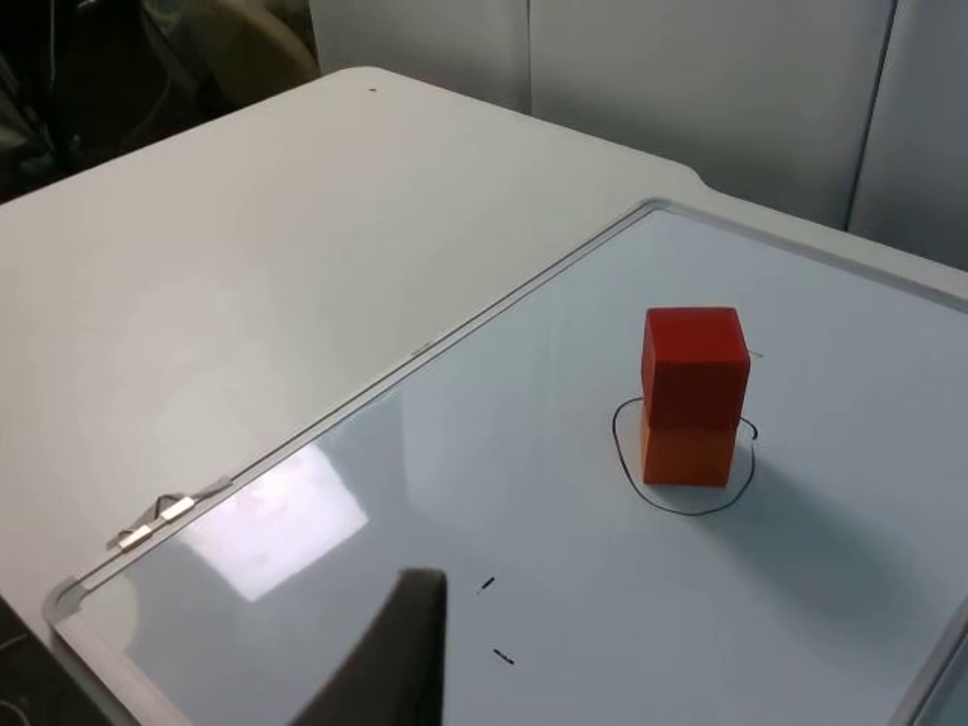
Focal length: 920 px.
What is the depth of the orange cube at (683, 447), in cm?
52.0
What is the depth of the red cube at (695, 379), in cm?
51.8
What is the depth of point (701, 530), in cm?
52.7
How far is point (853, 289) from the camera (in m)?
0.71
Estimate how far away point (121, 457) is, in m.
0.61
